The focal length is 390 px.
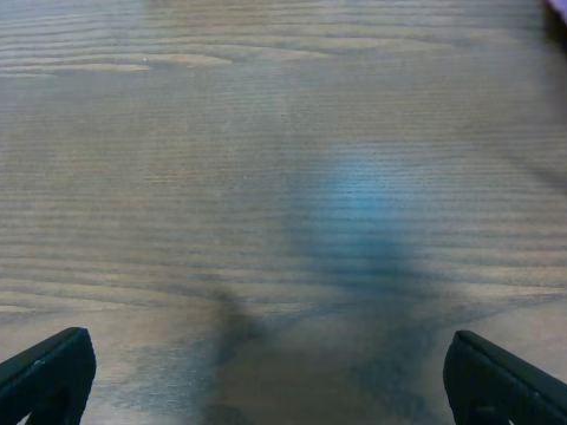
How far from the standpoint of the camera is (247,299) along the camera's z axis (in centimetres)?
19.1

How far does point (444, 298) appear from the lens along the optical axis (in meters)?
0.188

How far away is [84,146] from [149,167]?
51 mm

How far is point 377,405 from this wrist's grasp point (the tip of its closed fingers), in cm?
9.8

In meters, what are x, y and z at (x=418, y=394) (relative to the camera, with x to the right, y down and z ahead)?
(0.058, 0.079, 0.168)

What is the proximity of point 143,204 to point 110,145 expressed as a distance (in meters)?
0.056

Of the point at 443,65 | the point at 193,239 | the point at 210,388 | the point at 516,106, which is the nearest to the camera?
the point at 210,388

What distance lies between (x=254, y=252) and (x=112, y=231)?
8.3 centimetres

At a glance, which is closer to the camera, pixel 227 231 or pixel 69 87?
pixel 227 231

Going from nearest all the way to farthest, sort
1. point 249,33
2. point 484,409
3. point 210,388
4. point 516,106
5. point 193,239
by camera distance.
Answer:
point 484,409 → point 210,388 → point 193,239 → point 516,106 → point 249,33

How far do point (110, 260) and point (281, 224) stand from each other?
9.5 cm

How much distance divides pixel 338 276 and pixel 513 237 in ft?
0.305

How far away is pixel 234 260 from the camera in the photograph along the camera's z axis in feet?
0.662

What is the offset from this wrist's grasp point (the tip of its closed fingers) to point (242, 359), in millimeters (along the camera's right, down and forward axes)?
(-13, 34, 82)

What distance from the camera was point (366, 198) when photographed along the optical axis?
0.217m

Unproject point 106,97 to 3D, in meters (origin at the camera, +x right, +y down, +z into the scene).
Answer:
(-0.127, -0.083, 0.269)

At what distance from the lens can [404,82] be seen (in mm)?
262

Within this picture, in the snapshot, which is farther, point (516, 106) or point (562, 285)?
point (516, 106)

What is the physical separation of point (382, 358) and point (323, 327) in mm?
29

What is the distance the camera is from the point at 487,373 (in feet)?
0.259

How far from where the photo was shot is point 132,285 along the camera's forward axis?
0.197 metres

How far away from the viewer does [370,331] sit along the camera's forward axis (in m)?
0.181

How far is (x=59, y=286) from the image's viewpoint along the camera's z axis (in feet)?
0.649

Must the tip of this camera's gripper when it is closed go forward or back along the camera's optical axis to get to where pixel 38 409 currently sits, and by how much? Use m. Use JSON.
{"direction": "back", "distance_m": 0.019}

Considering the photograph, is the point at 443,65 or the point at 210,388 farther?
the point at 443,65

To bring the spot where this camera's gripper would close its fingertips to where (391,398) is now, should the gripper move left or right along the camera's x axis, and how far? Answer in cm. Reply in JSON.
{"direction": "right", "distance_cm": 5.2}

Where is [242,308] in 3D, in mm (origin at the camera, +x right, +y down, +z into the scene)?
(-20, 48, 189)
